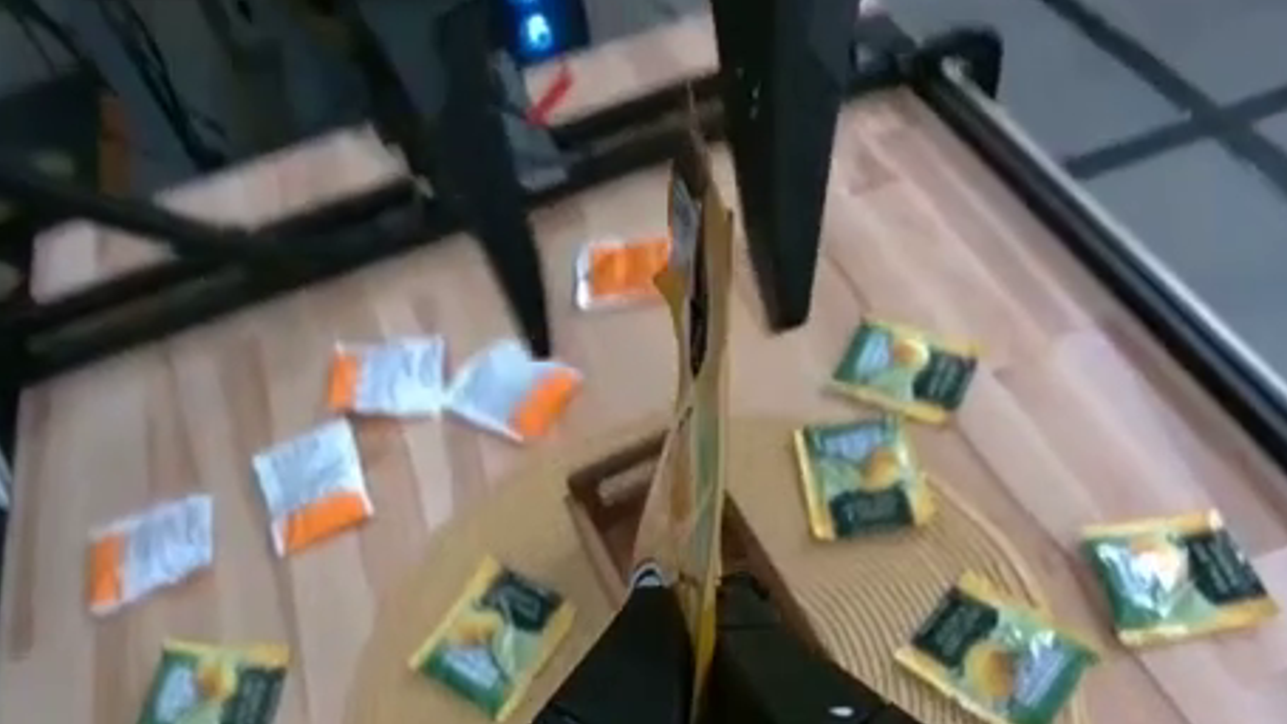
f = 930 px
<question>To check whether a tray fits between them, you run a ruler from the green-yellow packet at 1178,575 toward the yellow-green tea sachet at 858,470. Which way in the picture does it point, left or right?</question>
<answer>left</answer>
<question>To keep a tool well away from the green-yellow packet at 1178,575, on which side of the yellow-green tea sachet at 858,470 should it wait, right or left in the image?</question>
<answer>left</answer>
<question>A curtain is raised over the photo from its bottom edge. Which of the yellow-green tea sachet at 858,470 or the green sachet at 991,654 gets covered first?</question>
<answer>the green sachet</answer>
